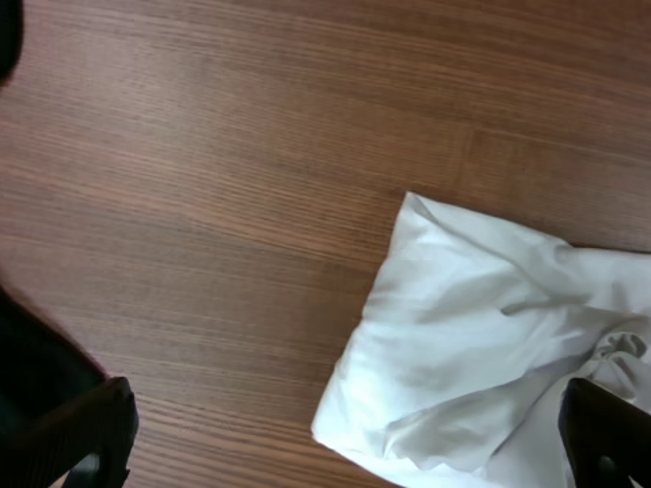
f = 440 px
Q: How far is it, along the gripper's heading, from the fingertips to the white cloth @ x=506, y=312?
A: The forward distance from the fingertips along the tool axis to the white cloth @ x=506, y=312 is 17.3 cm.
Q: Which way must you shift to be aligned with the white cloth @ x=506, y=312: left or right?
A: With the gripper as reference, the white cloth @ x=506, y=312 sits to the right.
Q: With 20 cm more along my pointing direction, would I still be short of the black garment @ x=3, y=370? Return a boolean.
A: false
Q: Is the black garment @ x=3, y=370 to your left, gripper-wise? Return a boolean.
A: true
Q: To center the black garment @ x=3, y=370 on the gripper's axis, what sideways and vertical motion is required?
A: To center the black garment @ x=3, y=370 on the tool axis, the gripper moves 20.9 cm to the left and 11.1 cm down.
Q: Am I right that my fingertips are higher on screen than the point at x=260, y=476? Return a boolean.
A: True.
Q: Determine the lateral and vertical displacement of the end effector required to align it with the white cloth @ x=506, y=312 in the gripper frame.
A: In the gripper's own frame, pointing the fingers straight at the white cloth @ x=506, y=312 calls for a shift of 10.3 cm to the right and 9.7 cm down.
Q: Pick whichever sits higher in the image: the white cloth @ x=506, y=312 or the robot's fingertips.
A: The white cloth @ x=506, y=312 is higher in the image.
